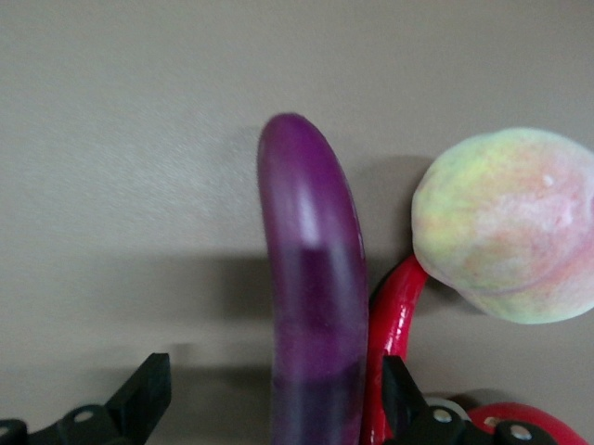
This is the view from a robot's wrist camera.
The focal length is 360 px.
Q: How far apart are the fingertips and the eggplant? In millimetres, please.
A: 51
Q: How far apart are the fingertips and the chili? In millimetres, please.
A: 52
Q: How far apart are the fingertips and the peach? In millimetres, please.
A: 110
